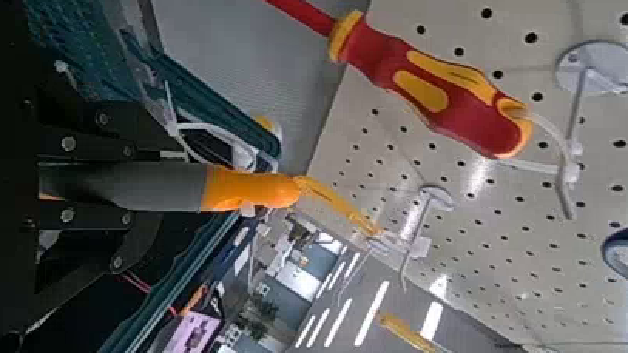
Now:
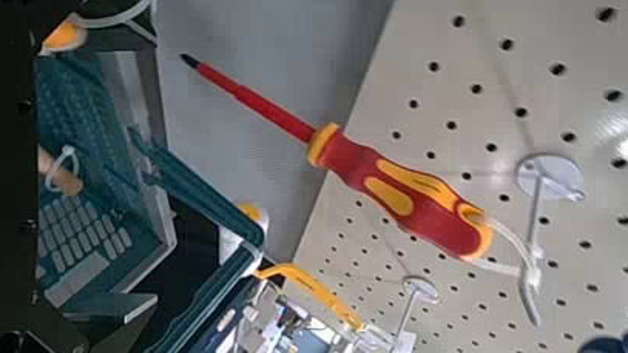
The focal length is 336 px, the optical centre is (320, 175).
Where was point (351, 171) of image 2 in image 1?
[377, 66]
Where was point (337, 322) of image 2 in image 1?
[350, 232]
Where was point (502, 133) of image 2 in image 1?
[546, 19]
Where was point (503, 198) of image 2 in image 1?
[537, 97]
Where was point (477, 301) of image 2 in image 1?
[493, 207]
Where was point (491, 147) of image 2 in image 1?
[531, 37]
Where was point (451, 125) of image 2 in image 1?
[486, 13]
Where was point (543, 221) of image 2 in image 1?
[580, 120]
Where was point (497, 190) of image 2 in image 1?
[532, 88]
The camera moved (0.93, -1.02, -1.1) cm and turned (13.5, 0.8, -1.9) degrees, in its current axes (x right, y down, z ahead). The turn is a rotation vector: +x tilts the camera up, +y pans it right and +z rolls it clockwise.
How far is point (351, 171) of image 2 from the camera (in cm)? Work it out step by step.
In image 1: (377, 66)
Lens distortion: small
With the camera's turn undone = (377, 66) rotated by (-13.5, -0.8, 1.9) degrees = (372, 151)
Disparity in x = 372 - 351 = 21 px
Pixels from centre = 372 - 320 = 52 px
Depth = (focal length * move right - pixels from centre * move ahead) / disparity = (336 * 0.93 - 52 * (-1.1)) / 21 = (312.48 - (-57.2)) / 21 = 369.68 / 21 = 17.6 cm
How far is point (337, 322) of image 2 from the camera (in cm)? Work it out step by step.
In image 1: (350, 232)
Lens distortion: small
With the camera's turn undone = (350, 232) rotated by (-13.5, -0.8, 1.9) degrees = (344, 319)
Disparity in x = 344 - 337 = 7 px, too small to triangulate
Depth by eye ≈ 48.1 cm
